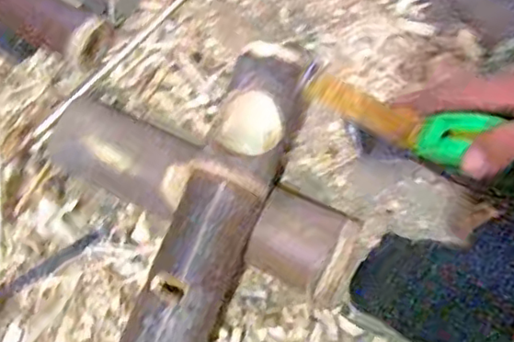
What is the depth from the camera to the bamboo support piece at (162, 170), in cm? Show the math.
Opposite edges: (57, 121), (352, 269)
Actual size across the view ≈ 32.7 cm
Size in pixels = √((352 - 57)² + (269 - 121)²) = 330 px
Focal length ≈ 600 px
Distance = focal length · actual size / size in pixels = 600 · 32.7 / 330 = 59.5 cm
